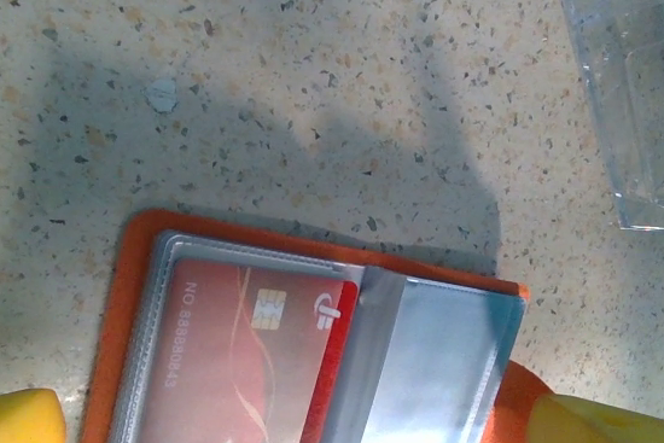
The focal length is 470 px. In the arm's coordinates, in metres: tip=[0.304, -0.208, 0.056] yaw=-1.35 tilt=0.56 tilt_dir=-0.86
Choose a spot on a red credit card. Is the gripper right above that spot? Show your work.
Red credit card: pixel (251, 336)
Where the gripper would land: (231, 352)
Offset right in the image ≈ 0.006 m
Offset up in the image ≈ 0.004 m
Image right, in the arm's axes = (cos(yaw), sin(yaw)) = (cos(-1.35), sin(-1.35)) = (0.219, -0.976)
Image up, in the arm's axes = (-sin(yaw), cos(yaw)) = (0.976, 0.219)
Move = offset right × image right + offset up × image up = 0.006 × (0.219, -0.976) + 0.004 × (0.976, 0.219) = (0.005, -0.005) m
Goal = tip + move = (0.304, -0.208) + (0.005, -0.005) = (0.309, -0.213) m
Distance to move = √(0.005² + (-0.005)²) = 0.007 m
Lined up (within 0.02 m)? 0.007 < 0.02, so yes
